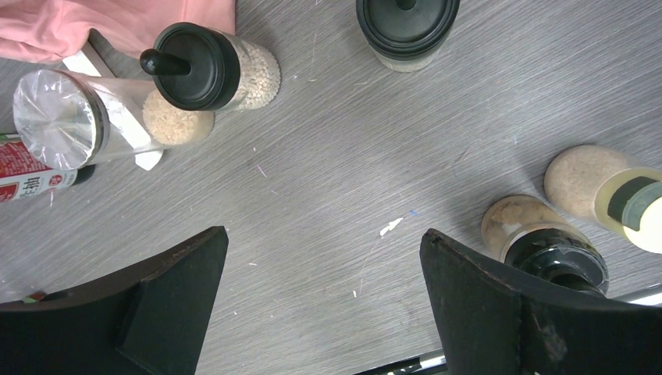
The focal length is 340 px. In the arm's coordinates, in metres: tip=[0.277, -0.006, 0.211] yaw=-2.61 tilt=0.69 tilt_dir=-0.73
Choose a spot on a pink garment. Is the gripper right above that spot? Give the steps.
Pink garment: pixel (44, 25)
Going straight down, the gripper lands at: (372, 167)
Gap right in the image ~ -0.284 m
Gap up in the image ~ 0.131 m
Image right, in the arm's axes = (cos(yaw), sin(yaw)) = (cos(-2.61), sin(-2.61)) = (-0.862, -0.507)
Image up, in the arm's axes = (-sin(yaw), cos(yaw)) = (0.507, -0.862)
Move = gap right * image right + gap up * image up = -0.284 * (-0.862, -0.507) + 0.131 * (0.507, -0.862) = (0.311, 0.031) m
Target = tip + move = (0.277, -0.006) + (0.311, 0.031) = (0.588, 0.025) m
Length of the move = sqrt(0.311**2 + 0.031**2) = 0.313 m
Lined up (within 0.02 m)? 0.313 >= 0.02, so no
